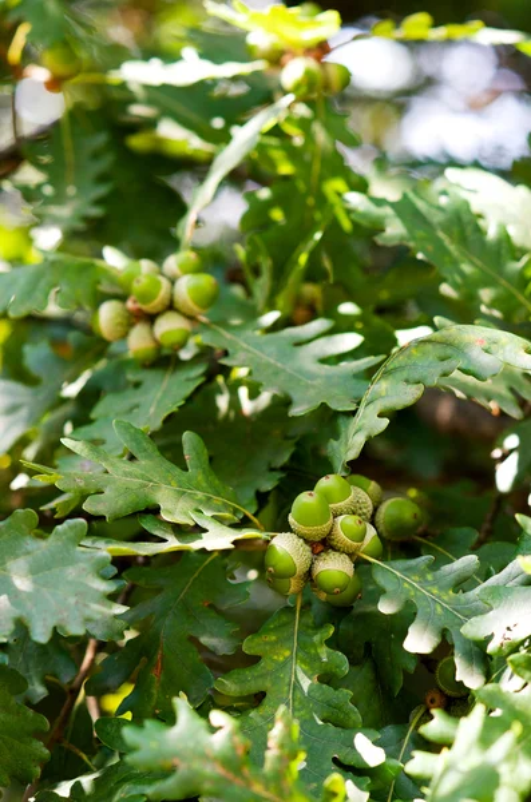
Input: Edge to edge, how wide is the acorn cluster at (x=336, y=536)? Measure in centimetres.
Output: 5.8
Input: Teleop here, how wide is the green acorn at (x=310, y=516) so I can set the jaws? Measure in centimetres.
Output: 1.5
